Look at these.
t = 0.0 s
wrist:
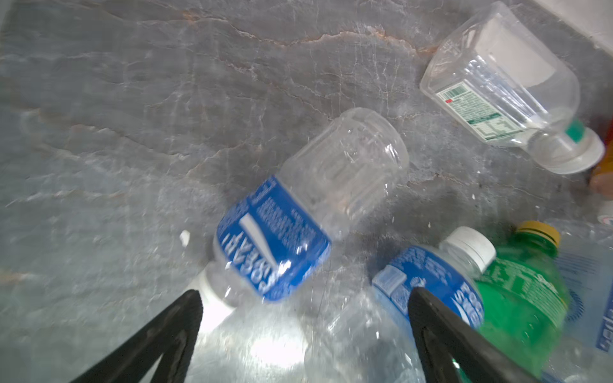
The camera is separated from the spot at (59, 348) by 14.5 centimeters.
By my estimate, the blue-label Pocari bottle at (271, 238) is 11.5 centimeters from the camera.
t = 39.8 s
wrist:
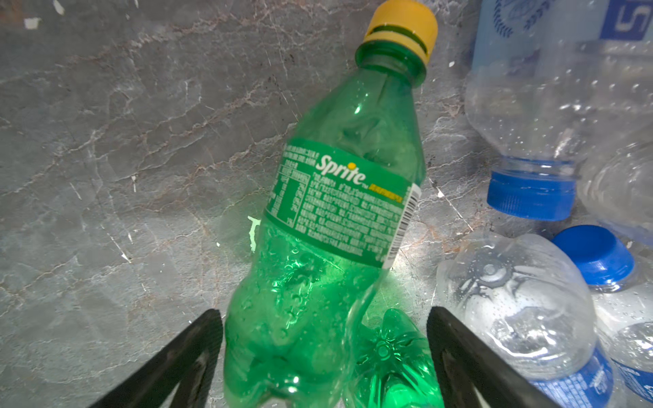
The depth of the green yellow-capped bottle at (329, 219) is 7.5 centimeters.
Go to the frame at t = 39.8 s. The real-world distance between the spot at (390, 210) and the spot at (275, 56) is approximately 9.2 centimeters.
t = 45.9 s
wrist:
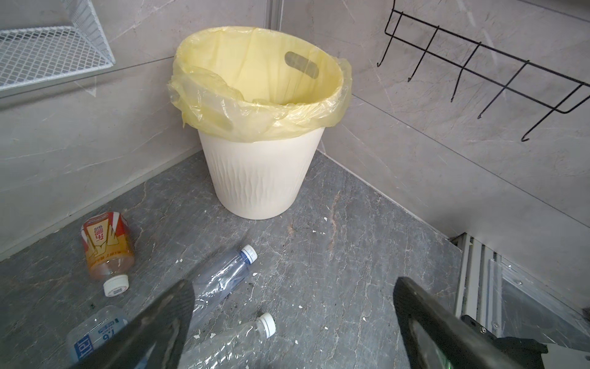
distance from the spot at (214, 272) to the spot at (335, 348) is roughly 24.6 centimeters
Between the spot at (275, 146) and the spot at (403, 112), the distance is 38.3 centimeters.
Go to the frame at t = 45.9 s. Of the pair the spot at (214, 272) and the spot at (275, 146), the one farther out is the spot at (214, 272).
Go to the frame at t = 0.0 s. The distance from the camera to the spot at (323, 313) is 18.3 centimeters.
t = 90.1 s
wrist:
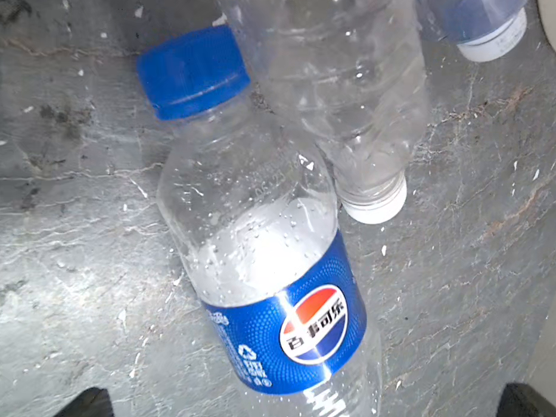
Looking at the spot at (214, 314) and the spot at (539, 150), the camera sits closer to the spot at (214, 314).
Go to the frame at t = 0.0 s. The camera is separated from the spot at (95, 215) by 15.0 centimeters.
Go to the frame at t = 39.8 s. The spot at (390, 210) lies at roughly 7.8 centimeters from the camera.
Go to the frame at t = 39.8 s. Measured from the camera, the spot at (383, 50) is 9.3 centimeters away.
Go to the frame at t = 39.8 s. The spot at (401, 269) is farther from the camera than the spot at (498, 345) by 4.5 centimeters.
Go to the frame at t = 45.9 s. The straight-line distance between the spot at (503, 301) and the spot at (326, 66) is 62.6 centimeters.
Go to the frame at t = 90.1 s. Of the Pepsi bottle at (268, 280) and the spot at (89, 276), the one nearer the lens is the Pepsi bottle at (268, 280).
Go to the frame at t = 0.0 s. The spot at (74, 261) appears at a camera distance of 14.7 centimeters.
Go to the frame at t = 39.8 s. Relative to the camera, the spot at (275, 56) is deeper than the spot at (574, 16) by 4.1 centimeters.
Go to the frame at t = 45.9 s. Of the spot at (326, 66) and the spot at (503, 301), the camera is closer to the spot at (326, 66).
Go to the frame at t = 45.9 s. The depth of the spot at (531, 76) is 35.5 centimeters.
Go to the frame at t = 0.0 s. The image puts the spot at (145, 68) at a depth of 15.8 centimeters.
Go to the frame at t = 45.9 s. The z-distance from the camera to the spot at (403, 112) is 51.8 centimeters.
